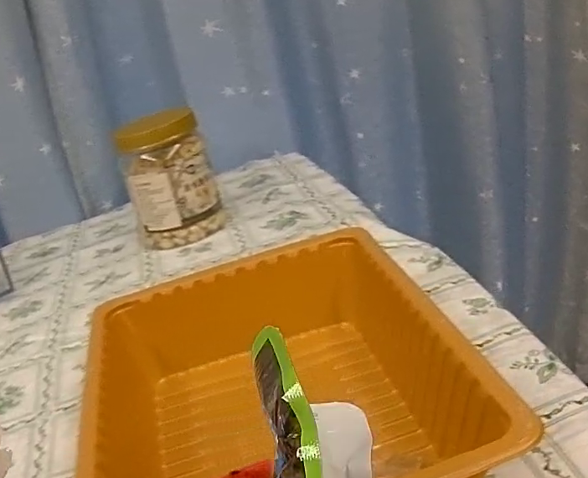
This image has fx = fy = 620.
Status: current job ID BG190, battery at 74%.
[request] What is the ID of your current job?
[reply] My current job ID is BG190.
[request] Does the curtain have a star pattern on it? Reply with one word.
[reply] Yes
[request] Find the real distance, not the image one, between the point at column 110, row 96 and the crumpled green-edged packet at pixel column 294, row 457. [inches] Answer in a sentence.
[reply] The actual distance between the point at column 110, row 96 and the crumpled green-edged packet at pixel column 294, row 457 is close to 34.5 inches.
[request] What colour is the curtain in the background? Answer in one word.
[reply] Blue
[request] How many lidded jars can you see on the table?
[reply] One jar
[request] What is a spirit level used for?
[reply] A spirit level is used to check whether a surface is perfectly horizontal or vertical.
